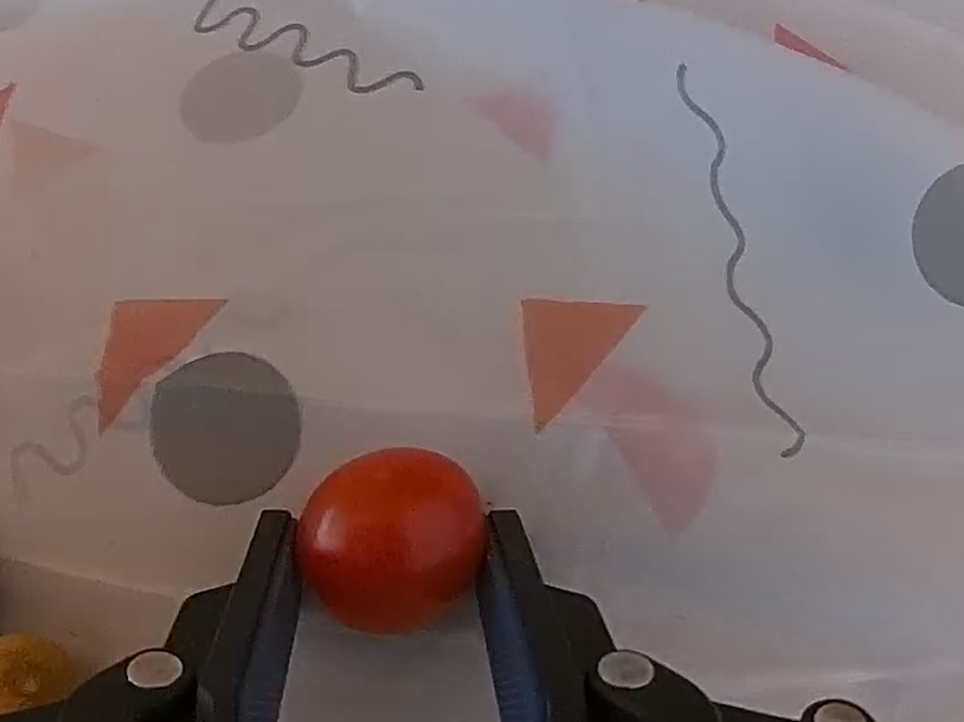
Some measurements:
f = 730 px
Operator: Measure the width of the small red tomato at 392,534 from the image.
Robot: 3.0 centimetres
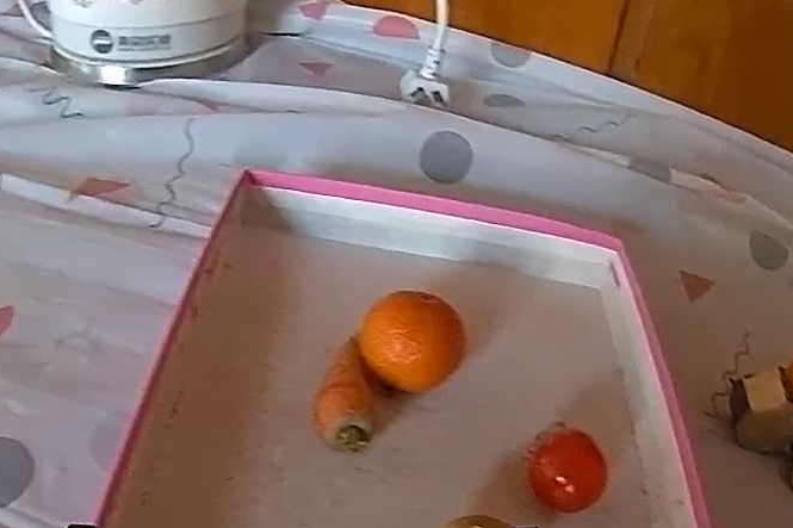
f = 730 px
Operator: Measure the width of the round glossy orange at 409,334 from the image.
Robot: 3.8 centimetres
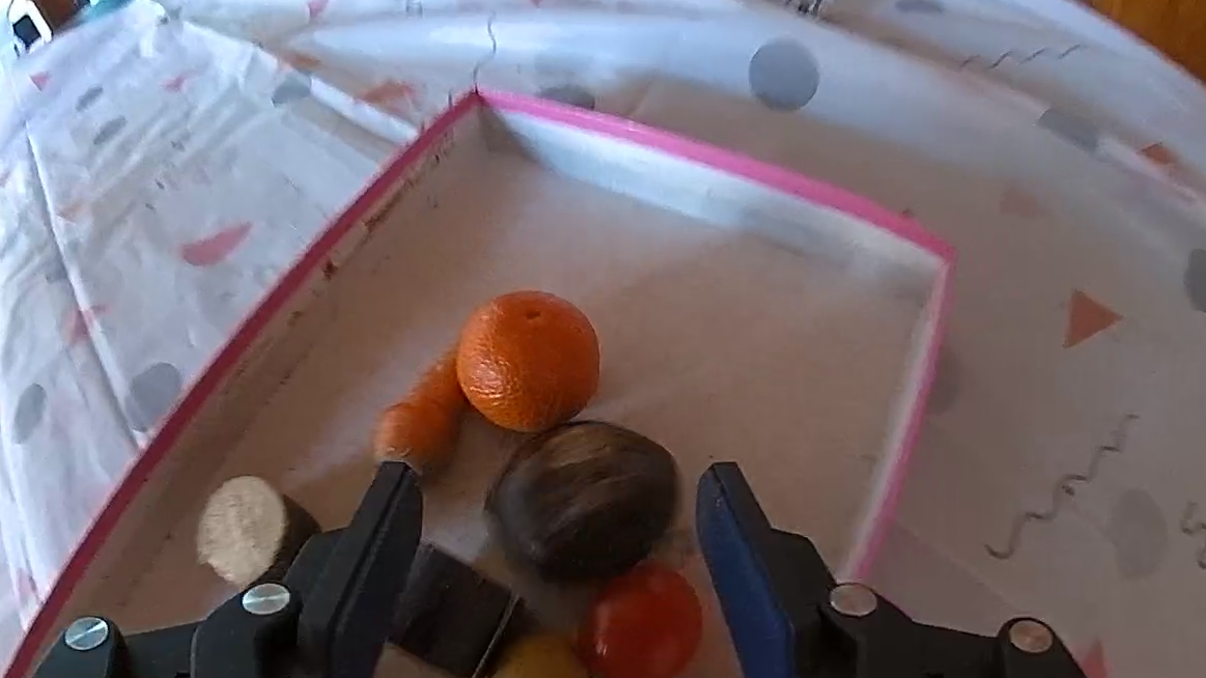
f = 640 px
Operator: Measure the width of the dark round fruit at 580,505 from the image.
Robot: 4.1 centimetres
